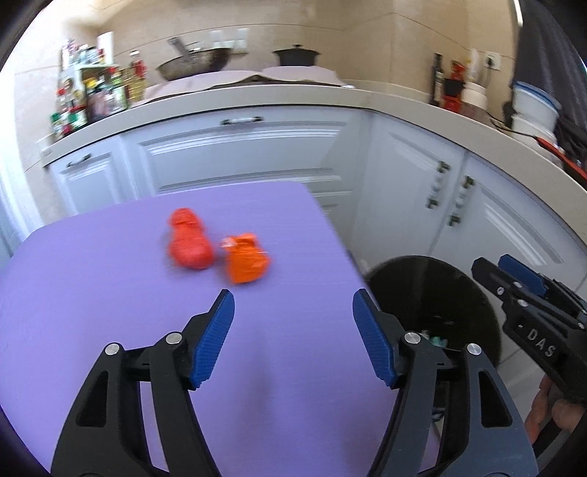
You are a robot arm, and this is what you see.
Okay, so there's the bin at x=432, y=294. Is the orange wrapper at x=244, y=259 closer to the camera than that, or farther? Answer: closer
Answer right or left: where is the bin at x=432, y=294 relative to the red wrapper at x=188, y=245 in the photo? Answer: right
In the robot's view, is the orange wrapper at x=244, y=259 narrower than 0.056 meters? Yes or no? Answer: Yes
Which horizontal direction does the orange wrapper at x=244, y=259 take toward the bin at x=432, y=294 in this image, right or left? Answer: right
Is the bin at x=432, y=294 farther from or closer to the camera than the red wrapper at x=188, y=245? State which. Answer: farther
